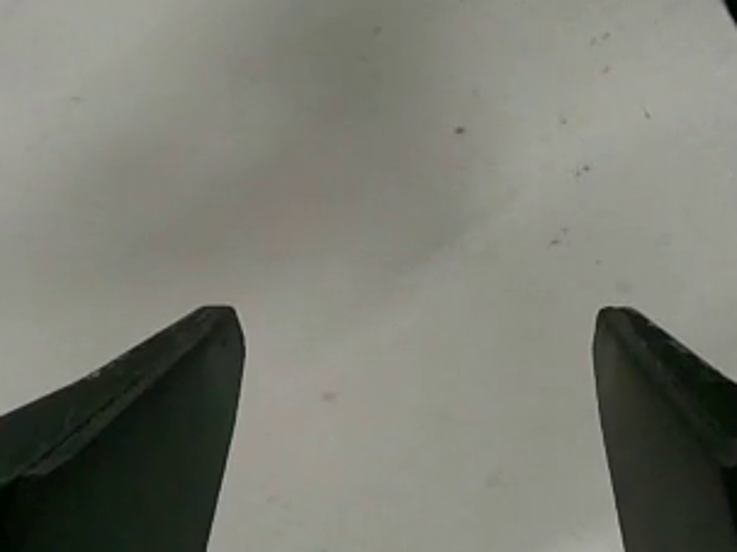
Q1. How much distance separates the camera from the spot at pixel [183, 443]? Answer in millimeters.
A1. Depth: 124 mm.

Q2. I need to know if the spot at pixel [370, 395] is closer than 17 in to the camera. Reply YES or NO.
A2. YES.

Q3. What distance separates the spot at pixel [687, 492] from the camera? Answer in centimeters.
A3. Estimated at 10 cm.

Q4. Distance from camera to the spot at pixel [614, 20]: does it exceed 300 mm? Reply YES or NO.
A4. NO.

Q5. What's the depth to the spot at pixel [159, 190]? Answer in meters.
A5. It's about 0.19 m away.

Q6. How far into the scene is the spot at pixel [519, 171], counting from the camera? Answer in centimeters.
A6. The depth is 18 cm.

